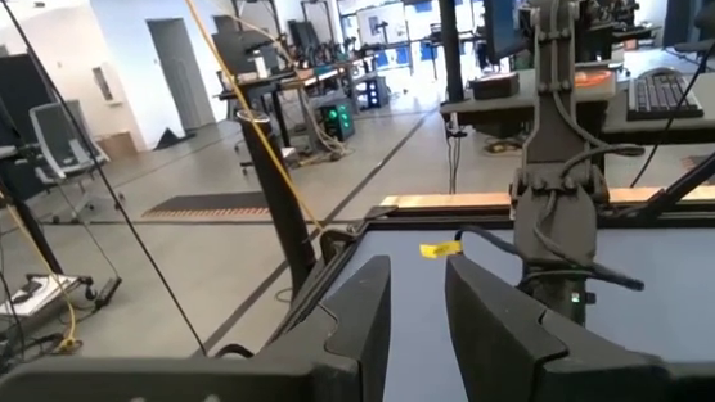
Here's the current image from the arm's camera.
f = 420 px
In three-dimensional space, how far apart are pixel [19, 312] and pixel [279, 55], in centimetres? Say it as you would aloud.
two hundred ninety-eight centimetres

Not the pixel distance, the real one: how far is pixel [349, 112] from pixel [12, 306], in centimetres? Say it as you would aloud.
three hundred forty-eight centimetres

In this picture, how far from the camera is pixel [19, 312], in centimetres? Say it as you would aloud.
two hundred twenty-nine centimetres

distance camera pixel [349, 112]
Answer in centimetres. Say it as you would aloud.
four hundred eighty-five centimetres

Determine the additional camera distance of pixel [279, 55] over pixel [247, 220]. Answer in centimetres. Say it as you would aloud.
ninety-three centimetres

For pixel [12, 306] and pixel [428, 148], whose distance to the camera is larger?
pixel [428, 148]

What distance is pixel [175, 285] from the camera at, in centimetres? Say it as you would aloud.
two hundred fifty-six centimetres

